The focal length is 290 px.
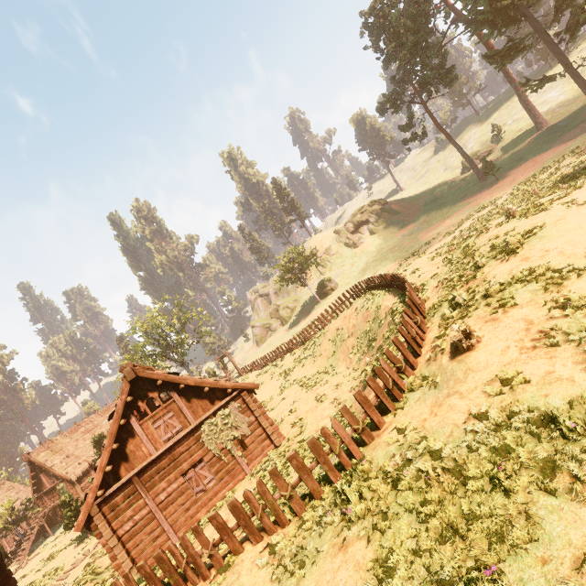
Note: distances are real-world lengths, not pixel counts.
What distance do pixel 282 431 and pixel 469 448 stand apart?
13.2m

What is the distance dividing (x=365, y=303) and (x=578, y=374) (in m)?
15.4

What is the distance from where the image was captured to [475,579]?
370cm

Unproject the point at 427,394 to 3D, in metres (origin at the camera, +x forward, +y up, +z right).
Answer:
(8.12, -2.81, 3.72)

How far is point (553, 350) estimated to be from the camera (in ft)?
20.5

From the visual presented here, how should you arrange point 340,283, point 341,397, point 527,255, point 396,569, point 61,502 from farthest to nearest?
point 340,283, point 61,502, point 341,397, point 527,255, point 396,569

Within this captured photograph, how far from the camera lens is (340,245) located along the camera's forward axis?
194 feet

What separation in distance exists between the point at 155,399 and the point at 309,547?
177 ft

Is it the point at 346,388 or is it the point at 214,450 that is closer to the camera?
the point at 214,450

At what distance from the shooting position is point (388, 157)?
7912 cm

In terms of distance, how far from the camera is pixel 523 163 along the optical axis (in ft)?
120

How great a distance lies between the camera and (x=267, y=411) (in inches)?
905

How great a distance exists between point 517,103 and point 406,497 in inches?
3139

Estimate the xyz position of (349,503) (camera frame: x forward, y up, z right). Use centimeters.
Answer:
(632, -453, 121)

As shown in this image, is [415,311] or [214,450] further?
[214,450]

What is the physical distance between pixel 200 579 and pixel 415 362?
8.60m

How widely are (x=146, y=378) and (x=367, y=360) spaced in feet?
38.5

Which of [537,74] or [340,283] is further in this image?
[537,74]

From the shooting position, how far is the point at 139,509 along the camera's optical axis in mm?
12977

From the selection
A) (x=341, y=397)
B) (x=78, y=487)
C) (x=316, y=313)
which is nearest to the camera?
(x=341, y=397)

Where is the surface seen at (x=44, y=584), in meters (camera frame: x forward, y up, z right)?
(18.14, -18.06, -15.39)

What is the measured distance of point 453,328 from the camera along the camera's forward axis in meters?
7.90

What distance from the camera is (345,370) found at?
2006 centimetres
